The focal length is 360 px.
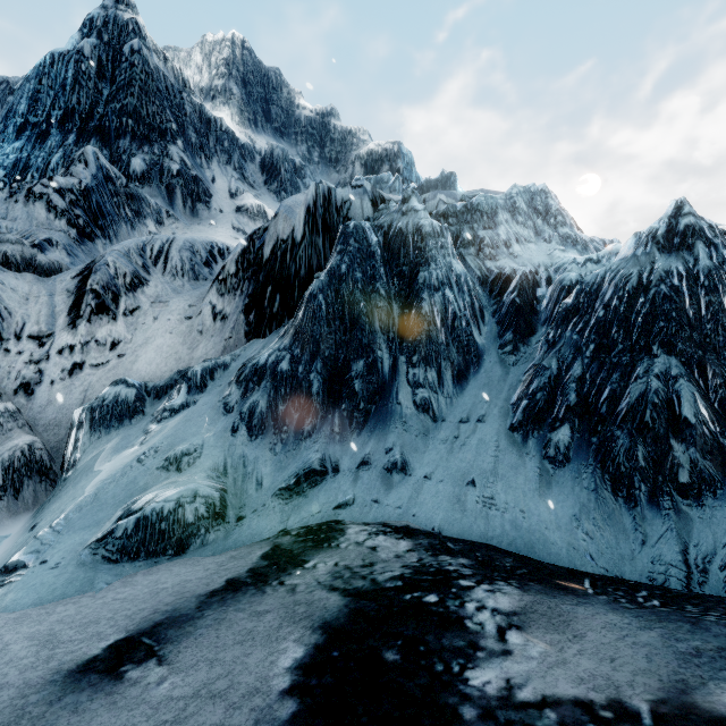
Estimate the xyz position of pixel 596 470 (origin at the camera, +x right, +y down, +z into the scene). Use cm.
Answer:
(192, 88, 299)

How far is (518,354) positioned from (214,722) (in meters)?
4.21

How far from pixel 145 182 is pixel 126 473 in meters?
14.5

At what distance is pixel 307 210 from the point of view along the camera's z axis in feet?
20.0

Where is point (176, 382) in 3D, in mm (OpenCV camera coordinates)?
(-2809, 299, 5465)

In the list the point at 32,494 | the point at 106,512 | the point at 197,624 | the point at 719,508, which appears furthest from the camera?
the point at 32,494

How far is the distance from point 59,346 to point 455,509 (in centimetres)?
612

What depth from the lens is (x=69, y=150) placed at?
45.5 ft

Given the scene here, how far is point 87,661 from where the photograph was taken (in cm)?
181

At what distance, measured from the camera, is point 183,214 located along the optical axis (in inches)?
580

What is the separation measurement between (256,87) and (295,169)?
11.3 m

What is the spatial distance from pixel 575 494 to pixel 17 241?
9.11 m

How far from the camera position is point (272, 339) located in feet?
18.3

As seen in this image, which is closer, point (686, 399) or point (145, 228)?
point (686, 399)

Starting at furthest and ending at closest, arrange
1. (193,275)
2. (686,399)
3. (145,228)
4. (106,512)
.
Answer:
(145,228)
(193,275)
(106,512)
(686,399)

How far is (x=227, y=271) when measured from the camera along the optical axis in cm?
666

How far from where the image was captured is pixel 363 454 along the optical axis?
3811mm

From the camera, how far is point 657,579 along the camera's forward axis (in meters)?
2.33

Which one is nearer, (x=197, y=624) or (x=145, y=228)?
(x=197, y=624)

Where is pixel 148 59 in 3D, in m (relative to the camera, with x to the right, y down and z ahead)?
(-9.58, -13.52, 16.17)

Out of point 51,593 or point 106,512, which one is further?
point 106,512

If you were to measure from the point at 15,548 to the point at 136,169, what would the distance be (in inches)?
601

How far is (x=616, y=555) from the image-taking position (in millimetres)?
2523
